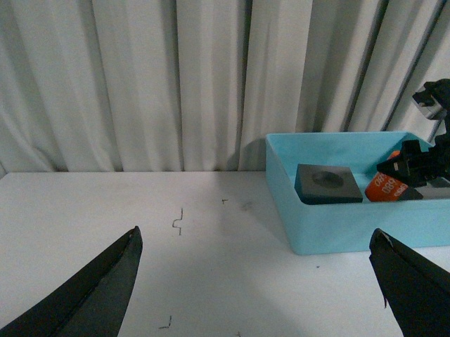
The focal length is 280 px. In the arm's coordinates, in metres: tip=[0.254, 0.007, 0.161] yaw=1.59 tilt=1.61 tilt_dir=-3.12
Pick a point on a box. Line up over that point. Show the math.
Box: at (338, 227)
Where the gripper would land: below the picture
Gap right in the picture: about 0.156 m
Gap up in the picture: about 0.231 m
Picture right, in the arm's axes = (cos(yaw), sin(yaw)) = (cos(1.59), sin(1.59)) = (-0.019, 1.000)
Picture up, in the arm's axes = (-sin(yaw), cos(yaw)) = (-1.000, -0.019)
Move = gap right * picture right + gap up * picture up = 0.156 * (-0.019, 1.000) + 0.231 * (-1.000, -0.019) = (-0.234, 0.152) m
Goal = tip + move = (0.254, 0.007) + (-0.234, 0.152) = (0.020, 0.159) m
Length of the move = sqrt((-0.234)^2 + 0.152^2) = 0.279 m
Lined up to begin with (within 0.02 m)? 0.279 >= 0.02, so no
